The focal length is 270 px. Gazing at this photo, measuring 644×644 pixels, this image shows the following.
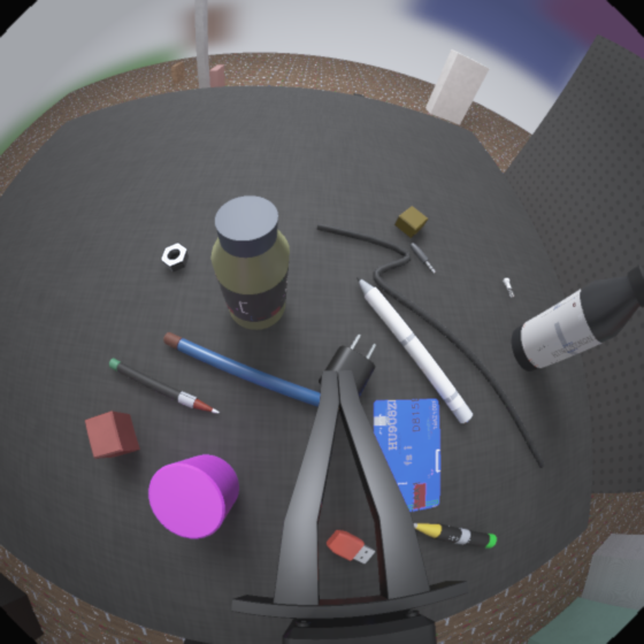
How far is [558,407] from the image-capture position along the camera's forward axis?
0.204 meters

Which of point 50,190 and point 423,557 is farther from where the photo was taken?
point 50,190

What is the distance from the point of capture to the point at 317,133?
30.7 cm

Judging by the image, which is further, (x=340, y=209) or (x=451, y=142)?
(x=451, y=142)

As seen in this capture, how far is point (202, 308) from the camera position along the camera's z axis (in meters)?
0.188

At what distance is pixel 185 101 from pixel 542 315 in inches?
24.37

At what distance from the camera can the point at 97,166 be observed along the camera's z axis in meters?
0.238

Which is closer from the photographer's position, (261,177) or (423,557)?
(423,557)

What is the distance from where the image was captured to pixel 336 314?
20.3 cm

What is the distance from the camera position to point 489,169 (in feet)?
1.205

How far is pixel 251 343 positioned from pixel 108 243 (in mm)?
185

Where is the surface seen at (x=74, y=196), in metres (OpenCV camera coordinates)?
(-0.325, -0.165, 0.214)

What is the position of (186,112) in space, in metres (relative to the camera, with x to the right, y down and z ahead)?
(-0.225, -0.349, 0.307)

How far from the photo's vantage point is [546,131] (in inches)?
14.02

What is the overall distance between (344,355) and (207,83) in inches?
97.77

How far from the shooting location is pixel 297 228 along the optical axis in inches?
9.08

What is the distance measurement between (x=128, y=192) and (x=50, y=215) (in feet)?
0.449
